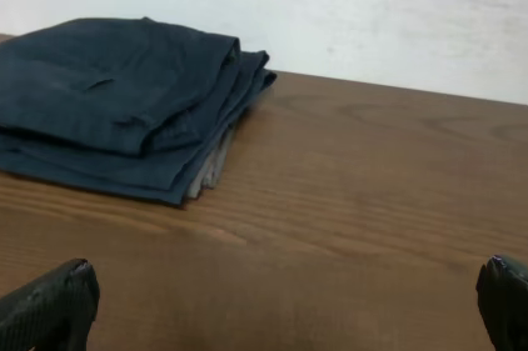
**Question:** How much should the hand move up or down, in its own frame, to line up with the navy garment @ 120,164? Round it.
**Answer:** down by 0.10m

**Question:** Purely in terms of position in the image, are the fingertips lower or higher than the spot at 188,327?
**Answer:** higher

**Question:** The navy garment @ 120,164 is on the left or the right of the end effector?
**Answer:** left

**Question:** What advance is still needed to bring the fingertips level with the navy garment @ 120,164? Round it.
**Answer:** 0.23m

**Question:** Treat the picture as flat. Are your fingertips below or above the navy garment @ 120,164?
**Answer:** below

